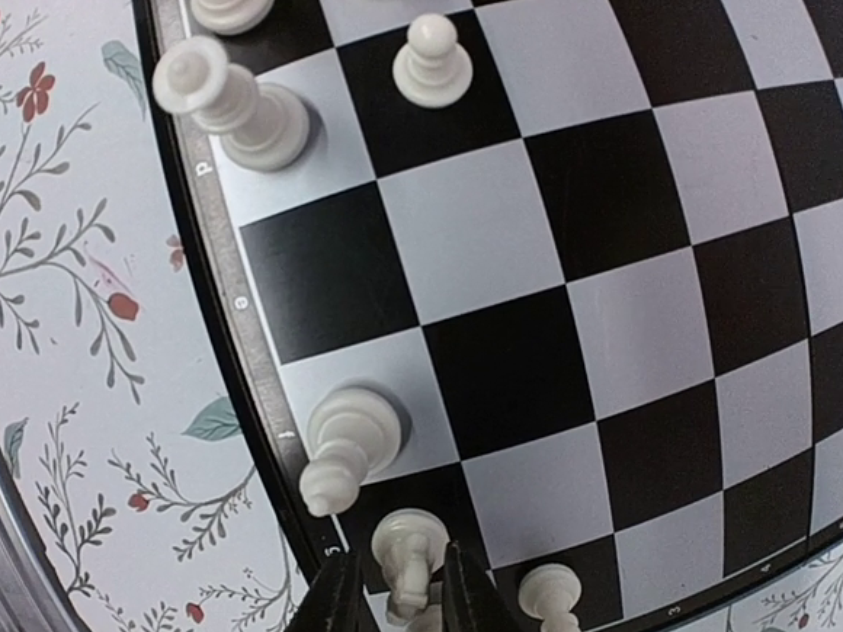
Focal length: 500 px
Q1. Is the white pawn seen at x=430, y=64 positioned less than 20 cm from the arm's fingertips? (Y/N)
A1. Y

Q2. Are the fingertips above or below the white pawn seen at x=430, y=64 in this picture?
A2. below

